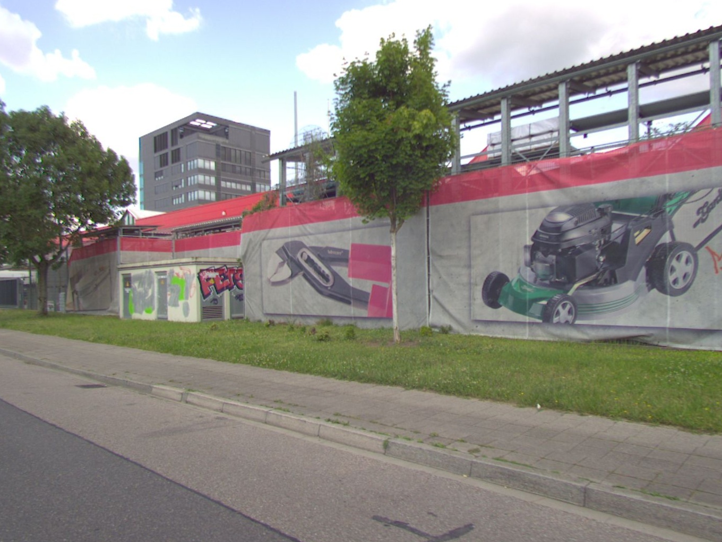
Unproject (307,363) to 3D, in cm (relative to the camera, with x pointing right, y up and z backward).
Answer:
(-103, -172, -1015)

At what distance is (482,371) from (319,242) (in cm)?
953

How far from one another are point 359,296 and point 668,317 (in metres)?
8.16

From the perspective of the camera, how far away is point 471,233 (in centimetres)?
1326

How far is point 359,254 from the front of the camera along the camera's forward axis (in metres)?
15.7

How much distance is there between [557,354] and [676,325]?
2481 mm

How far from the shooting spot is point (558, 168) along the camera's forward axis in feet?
38.3

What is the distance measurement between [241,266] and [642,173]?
17.3 meters

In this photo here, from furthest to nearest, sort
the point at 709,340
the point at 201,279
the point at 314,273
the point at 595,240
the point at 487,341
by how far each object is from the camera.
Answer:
1. the point at 201,279
2. the point at 314,273
3. the point at 487,341
4. the point at 595,240
5. the point at 709,340

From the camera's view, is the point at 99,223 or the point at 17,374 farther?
the point at 99,223

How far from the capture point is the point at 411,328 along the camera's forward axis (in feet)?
47.2

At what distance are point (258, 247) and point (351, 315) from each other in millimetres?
5007

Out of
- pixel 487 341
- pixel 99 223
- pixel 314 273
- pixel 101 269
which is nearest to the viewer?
pixel 487 341

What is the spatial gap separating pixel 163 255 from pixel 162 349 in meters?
17.4

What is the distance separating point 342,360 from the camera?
9.98m

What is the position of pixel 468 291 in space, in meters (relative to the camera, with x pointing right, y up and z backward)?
(2.70, -0.51, -13.30)

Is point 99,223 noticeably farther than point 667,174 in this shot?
Yes

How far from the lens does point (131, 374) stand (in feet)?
35.2

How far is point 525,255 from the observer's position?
1229 cm

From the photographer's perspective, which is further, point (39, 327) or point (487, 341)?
point (39, 327)

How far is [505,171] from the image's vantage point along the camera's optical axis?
41.4 feet

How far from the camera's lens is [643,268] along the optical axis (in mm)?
10556

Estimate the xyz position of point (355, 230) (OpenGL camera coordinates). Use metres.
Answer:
(-0.14, 1.16, -15.81)
